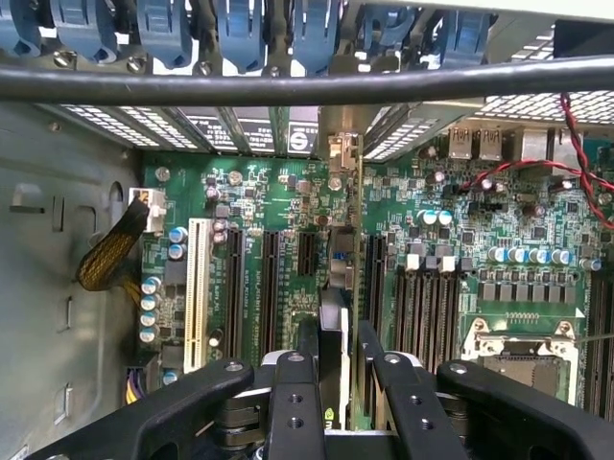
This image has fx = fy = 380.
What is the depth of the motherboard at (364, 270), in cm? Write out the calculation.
Real span ~ 27.4 cm
Edges: (143, 259), (591, 282)
Span in the image = sqrt((591 - 143)**2 + (282 - 259)**2) = 449 px
Distance = focal length * real span / span in the image = 380 * 27.4 / 449 = 23.2 cm
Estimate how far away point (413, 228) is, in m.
0.23
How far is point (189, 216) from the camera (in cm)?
21.9
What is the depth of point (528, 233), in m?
0.23
